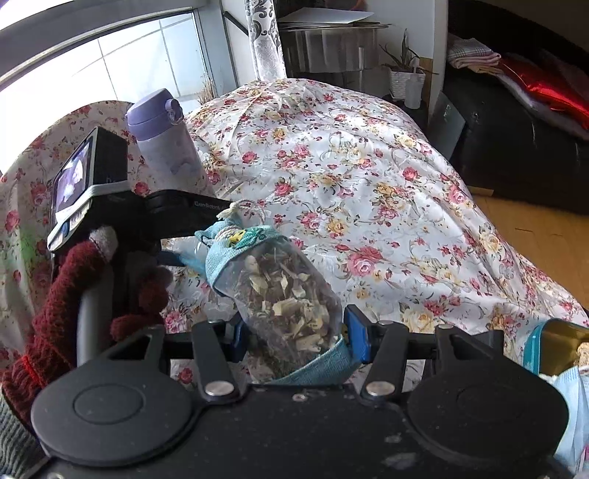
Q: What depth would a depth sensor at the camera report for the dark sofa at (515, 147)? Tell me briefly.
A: Maybe 0.66m.
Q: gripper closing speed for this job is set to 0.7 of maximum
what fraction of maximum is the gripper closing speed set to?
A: the gripper closing speed is set to 0.7 of maximum.
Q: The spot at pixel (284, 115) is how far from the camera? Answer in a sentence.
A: I'd say 0.49m.
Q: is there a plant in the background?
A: yes, in a white pot
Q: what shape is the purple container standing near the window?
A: roughly cylindrical
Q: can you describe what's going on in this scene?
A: a black gripper is holding a clear bag with light blue edges and dried, pale brown pieces inside, in front of a floral cloth. a hand in a dark red knitted sleeve or glove is on the device's handle at the left, near a lilac bottle. behind it all there's a window, a potted plant and a dark seat with folded fabrics on it.
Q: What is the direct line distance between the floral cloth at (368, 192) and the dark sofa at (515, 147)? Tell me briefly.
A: About 0.73m.
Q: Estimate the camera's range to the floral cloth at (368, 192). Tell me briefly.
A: 0.35m, roughly.
